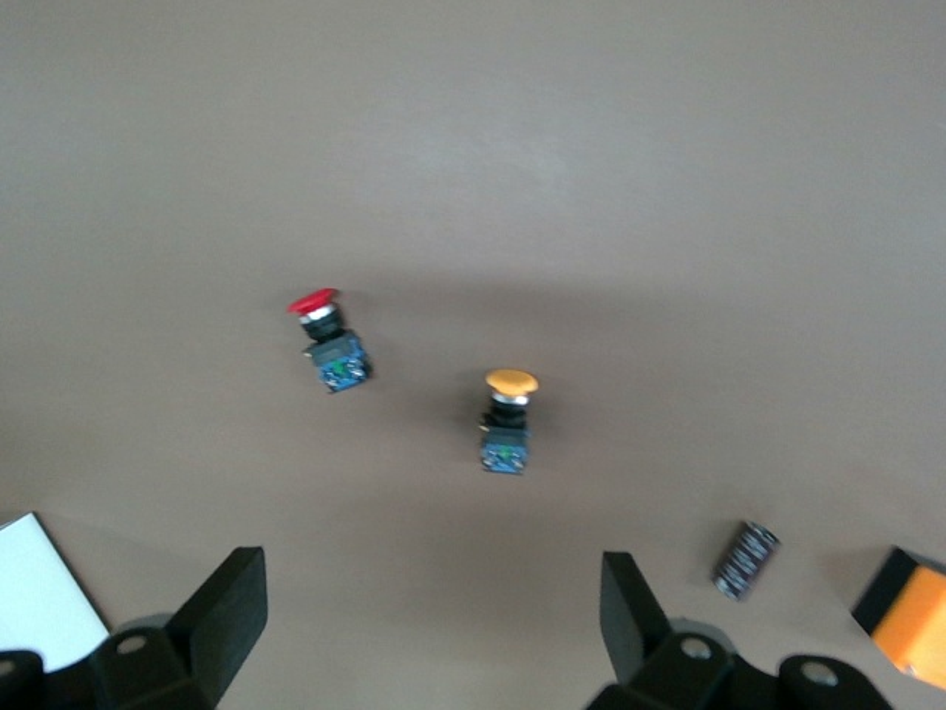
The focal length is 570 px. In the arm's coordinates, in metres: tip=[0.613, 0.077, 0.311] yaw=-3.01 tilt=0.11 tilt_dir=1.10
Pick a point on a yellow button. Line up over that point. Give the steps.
Yellow button: at (513, 383)
Where the gripper would land: (482, 352)
Offset right in the image ≈ 0.025 m
Offset up in the image ≈ -0.022 m
Image right, in the arm's axes = (cos(yaw), sin(yaw)) = (cos(-3.01), sin(-3.01)) = (-0.991, -0.131)
Image up, in the arm's axes = (-sin(yaw), cos(yaw)) = (0.131, -0.991)
Move = offset right × image right + offset up × image up = 0.025 × (-0.991, -0.131) + (-0.022) × (0.131, -0.991) = (-0.028, 0.019) m
Goal = tip + move = (0.613, 0.077) + (-0.028, 0.019) = (0.585, 0.096) m
Distance to move = √((-0.028)² + 0.019²) = 0.034 m
Lined up to begin with (within 0.02 m)? 0.034 ≥ 0.02, so no
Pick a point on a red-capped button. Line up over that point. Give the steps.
Red-capped button: at (320, 299)
Where the gripper would land: (482, 352)
Offset right in the image ≈ -0.123 m
Offset up in the image ≈ 0.048 m
Image right, in the arm's axes = (cos(yaw), sin(yaw)) = (cos(-3.01), sin(-3.01)) = (-0.991, -0.131)
Image up, in the arm's axes = (-sin(yaw), cos(yaw)) = (0.131, -0.991)
Move = offset right × image right + offset up × image up = -0.123 × (-0.991, -0.131) + 0.048 × (0.131, -0.991) = (0.128, -0.031) m
Goal = tip + move = (0.613, 0.077) + (0.128, -0.031) = (0.741, 0.046) m
Distance to move = √(0.128² + (-0.031)²) = 0.132 m
Lined up to begin with (within 0.02 m)? 0.132 ≥ 0.02, so no
